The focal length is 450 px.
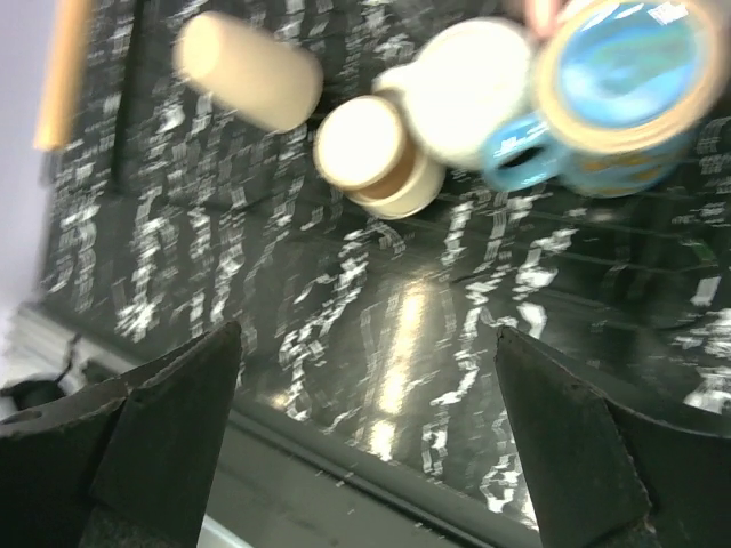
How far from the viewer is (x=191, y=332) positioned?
1.777 feet

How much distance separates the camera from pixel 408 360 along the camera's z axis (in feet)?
1.365

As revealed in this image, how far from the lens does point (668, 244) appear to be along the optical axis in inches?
12.83

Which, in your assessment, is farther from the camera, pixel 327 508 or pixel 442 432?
pixel 327 508

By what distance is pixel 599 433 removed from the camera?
0.268 ft

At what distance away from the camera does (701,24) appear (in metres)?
0.203

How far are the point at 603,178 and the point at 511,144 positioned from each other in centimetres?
6.4

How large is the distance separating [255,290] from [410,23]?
0.315 metres

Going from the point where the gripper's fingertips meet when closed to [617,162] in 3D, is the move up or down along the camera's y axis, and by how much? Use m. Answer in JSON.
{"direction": "up", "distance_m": 0.082}

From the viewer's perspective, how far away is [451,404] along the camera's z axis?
0.397m

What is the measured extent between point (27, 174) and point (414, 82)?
0.661 m

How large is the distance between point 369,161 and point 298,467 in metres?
0.328

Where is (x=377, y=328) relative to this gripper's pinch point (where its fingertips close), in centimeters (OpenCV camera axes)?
(0.9, 2.8, 28.1)

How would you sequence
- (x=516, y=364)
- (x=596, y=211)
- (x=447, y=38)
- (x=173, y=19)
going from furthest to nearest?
(x=173, y=19) → (x=596, y=211) → (x=447, y=38) → (x=516, y=364)

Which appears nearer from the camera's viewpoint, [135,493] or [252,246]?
[135,493]

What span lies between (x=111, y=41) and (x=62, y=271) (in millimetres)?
341

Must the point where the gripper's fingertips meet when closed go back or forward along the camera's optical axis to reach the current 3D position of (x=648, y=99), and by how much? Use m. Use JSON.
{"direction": "forward", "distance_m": 0.062}

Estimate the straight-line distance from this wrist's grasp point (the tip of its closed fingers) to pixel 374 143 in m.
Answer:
0.200

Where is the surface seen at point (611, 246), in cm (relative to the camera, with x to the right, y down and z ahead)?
(18.6, -2.5, 34.3)

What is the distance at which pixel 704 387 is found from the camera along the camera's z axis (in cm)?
31.5

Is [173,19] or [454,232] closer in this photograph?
[454,232]

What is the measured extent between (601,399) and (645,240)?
11.89 inches

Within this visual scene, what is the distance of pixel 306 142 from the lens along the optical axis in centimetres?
47.2

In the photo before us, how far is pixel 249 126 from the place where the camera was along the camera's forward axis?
0.507m

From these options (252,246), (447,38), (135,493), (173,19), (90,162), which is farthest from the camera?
(90,162)

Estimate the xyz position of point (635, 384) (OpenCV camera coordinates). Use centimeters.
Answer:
(20.0, 7.9, 33.4)

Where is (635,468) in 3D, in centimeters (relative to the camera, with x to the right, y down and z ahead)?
(4.2, 3.0, 7.0)
